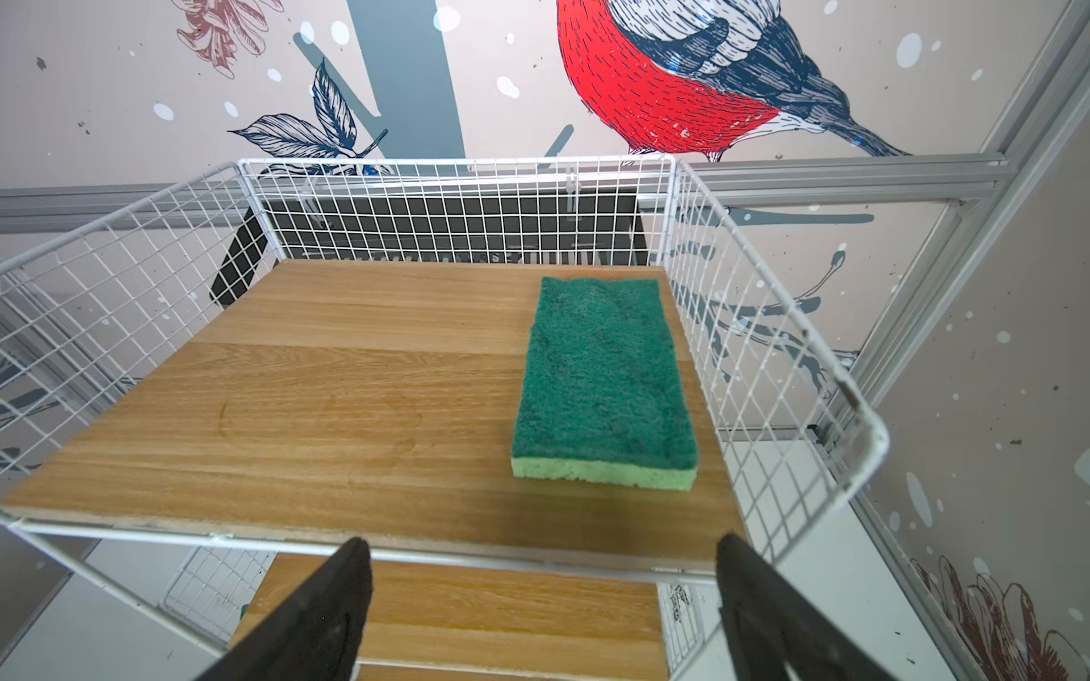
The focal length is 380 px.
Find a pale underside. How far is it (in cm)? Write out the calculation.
Location: (603, 473)
Edges: (512, 467), (694, 479)
Apparent span = sqrt((694 - 512)^2 + (479 - 467)^2) = 182 px
Real span: about 6.9 cm
Distance = focal length * real span / apparent span = 380 * 6.9 / 182 = 14.4 cm
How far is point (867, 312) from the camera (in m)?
0.543
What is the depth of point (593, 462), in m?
0.143
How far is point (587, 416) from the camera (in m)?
0.152
